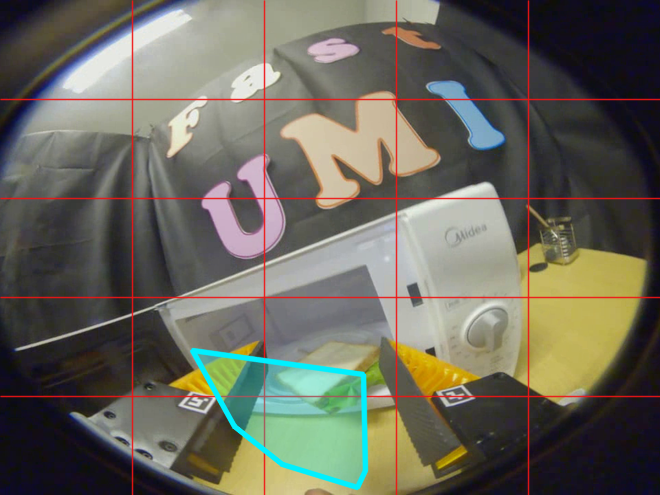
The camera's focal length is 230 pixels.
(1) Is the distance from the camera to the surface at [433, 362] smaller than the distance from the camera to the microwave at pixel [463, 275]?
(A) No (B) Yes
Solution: (B) Yes
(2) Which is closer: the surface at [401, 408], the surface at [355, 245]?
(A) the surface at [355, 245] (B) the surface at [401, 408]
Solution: (B) the surface at [401, 408]
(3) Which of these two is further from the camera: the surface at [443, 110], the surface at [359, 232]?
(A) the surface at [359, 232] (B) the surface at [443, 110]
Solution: (B) the surface at [443, 110]
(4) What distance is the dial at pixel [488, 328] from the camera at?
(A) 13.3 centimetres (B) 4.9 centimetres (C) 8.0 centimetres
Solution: (A) 13.3 centimetres
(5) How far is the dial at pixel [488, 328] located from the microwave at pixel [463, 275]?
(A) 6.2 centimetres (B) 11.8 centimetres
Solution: (A) 6.2 centimetres
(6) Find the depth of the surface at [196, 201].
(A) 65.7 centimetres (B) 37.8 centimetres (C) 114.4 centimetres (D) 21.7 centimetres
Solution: (A) 65.7 centimetres
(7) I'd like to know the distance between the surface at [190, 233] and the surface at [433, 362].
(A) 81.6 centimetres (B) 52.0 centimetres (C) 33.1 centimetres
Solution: (A) 81.6 centimetres
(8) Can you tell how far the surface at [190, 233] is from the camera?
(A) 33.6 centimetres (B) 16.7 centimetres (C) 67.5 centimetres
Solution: (C) 67.5 centimetres
